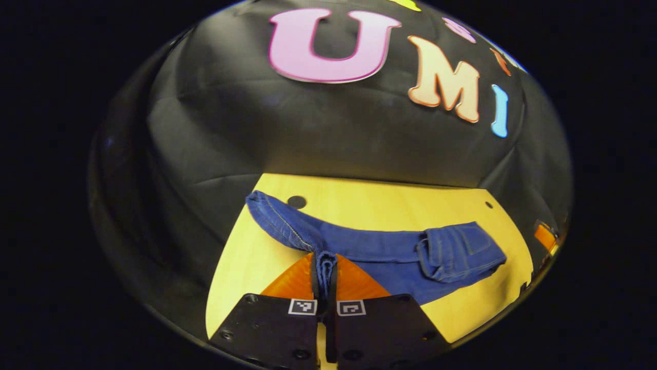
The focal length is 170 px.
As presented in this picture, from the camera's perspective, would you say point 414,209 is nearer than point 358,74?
No

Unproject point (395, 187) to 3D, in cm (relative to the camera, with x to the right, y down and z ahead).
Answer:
(24.6, -0.3, 55.8)

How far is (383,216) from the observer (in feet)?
1.403

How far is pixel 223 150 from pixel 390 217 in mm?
572

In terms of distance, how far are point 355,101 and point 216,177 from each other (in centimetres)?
55.3

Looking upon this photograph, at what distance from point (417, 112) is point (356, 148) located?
227 millimetres

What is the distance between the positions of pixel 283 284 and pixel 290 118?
1.410 ft

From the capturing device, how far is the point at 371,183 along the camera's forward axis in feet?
1.861

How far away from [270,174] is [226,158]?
0.569ft

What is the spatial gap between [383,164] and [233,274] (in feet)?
1.750

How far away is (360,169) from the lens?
1.750ft

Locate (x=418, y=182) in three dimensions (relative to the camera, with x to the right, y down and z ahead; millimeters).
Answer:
(352, -28, 569)

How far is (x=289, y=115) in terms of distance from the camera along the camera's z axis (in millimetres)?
393

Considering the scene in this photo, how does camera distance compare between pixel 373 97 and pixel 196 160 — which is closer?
pixel 373 97

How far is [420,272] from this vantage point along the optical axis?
9.85 inches

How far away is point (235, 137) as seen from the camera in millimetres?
430

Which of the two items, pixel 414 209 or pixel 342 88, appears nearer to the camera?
pixel 342 88

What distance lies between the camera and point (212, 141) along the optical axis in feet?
1.383

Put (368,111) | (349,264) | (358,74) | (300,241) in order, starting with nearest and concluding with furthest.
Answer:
(349,264) → (300,241) → (358,74) → (368,111)

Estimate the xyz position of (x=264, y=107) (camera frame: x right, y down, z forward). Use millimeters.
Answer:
(-172, -247, 370)

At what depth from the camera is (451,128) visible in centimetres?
39.6

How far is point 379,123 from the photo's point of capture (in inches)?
16.02

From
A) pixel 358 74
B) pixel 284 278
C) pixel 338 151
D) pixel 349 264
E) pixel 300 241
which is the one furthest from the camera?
pixel 338 151
